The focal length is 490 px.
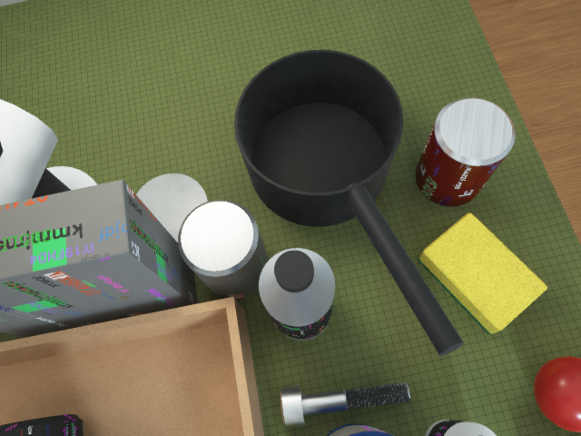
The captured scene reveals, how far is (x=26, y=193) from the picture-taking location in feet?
1.431

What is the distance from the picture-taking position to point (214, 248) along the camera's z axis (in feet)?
1.444

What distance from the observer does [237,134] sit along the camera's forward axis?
1.632 feet

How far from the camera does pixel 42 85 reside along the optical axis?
65.0cm

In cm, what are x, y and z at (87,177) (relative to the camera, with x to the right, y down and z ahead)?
(-23.1, -4.6, 55.9)

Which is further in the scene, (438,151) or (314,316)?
(438,151)

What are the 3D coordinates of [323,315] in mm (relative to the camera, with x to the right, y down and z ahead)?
(28, 83, 423)

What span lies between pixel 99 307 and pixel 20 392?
0.518 feet

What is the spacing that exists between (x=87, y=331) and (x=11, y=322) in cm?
6.5

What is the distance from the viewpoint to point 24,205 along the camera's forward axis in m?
0.352

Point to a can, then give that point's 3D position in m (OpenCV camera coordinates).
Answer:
[223, 248], at (-0.059, 0.027, 0.440)

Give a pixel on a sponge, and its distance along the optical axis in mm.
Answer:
(481, 273), 496 mm

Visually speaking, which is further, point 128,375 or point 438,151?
point 128,375

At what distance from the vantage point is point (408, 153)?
58.5 centimetres

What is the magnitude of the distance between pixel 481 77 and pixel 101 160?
18.94 inches

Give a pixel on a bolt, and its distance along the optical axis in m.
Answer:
(336, 401), 0.466 m

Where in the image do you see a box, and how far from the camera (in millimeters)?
(44, 263), 336 millimeters

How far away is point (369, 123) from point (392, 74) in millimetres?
80

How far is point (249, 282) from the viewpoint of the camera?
19.23 inches

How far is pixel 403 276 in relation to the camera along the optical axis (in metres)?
0.420

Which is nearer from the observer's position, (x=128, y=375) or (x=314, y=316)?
(x=314, y=316)
